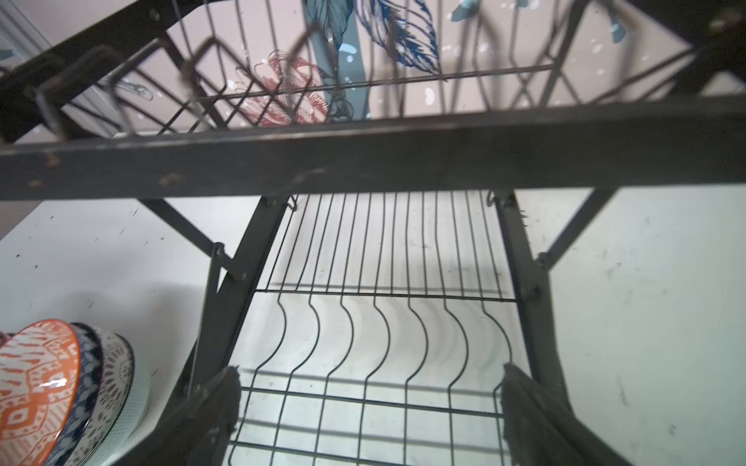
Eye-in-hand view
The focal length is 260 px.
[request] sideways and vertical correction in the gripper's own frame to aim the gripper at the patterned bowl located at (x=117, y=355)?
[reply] left: 0.215m, then down: 0.099m
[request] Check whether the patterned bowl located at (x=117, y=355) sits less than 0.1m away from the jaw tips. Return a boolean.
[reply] false
